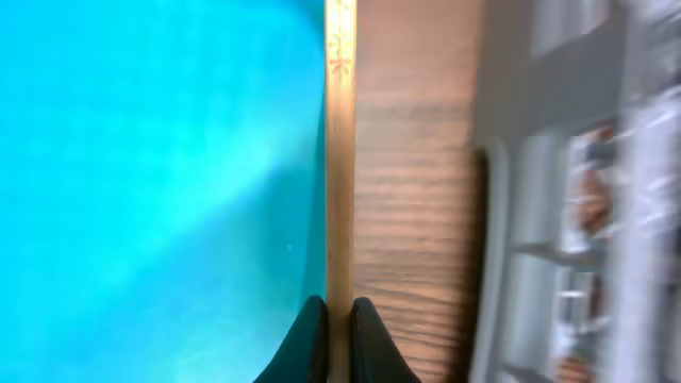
Estimate how far from the lens the thin wooden chopstick seen at (339, 149) is.
8.8 cm

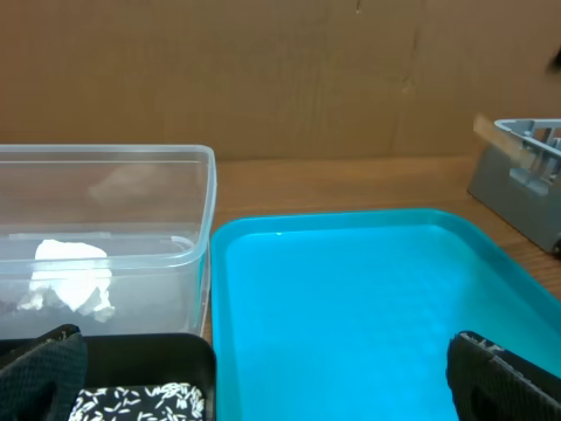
Estimate how far from the lens point (407, 92) is.
60.2 cm

